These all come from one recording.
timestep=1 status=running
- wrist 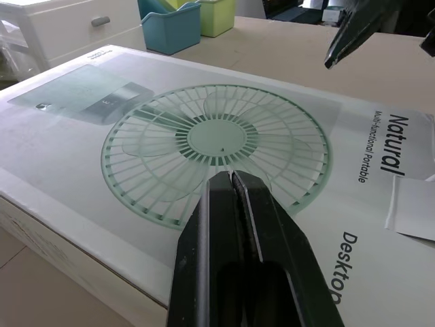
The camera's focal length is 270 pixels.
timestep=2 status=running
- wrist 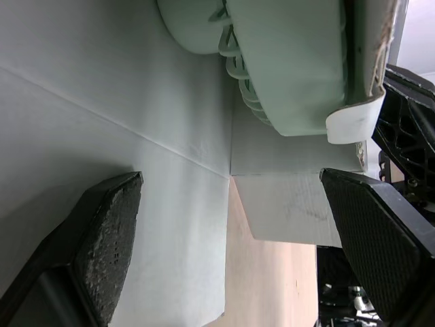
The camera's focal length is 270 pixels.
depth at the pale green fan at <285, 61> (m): 0.069
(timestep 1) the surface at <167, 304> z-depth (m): 0.076
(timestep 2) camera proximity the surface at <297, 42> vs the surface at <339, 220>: surface at <297, 42>
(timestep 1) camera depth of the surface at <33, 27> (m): 0.284
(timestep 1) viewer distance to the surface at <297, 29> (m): 0.582
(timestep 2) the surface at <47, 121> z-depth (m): 0.072
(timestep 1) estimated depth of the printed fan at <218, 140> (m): 0.132
